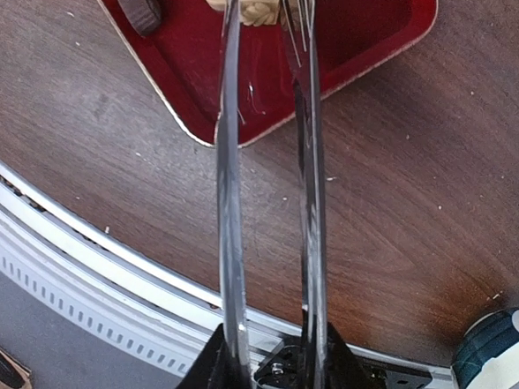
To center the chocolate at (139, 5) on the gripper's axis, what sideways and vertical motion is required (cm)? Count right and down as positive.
(-7.2, -11.7)

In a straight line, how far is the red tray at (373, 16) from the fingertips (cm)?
17.4

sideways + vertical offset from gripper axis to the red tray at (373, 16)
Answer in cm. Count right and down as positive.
(6.0, -11.2)

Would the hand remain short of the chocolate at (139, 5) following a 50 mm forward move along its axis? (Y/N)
Y.

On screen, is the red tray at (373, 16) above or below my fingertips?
Above.

